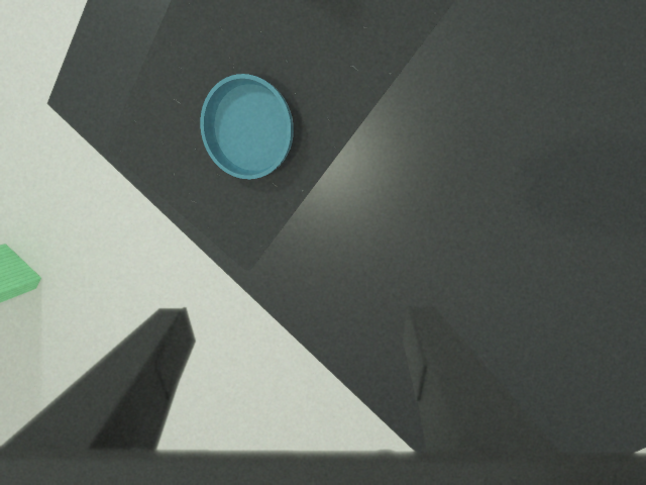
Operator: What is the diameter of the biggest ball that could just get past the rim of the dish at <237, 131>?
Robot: 11 cm.
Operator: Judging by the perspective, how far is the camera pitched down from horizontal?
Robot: 67 degrees.
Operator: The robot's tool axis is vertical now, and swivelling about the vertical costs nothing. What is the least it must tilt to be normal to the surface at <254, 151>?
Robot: 0 degrees.
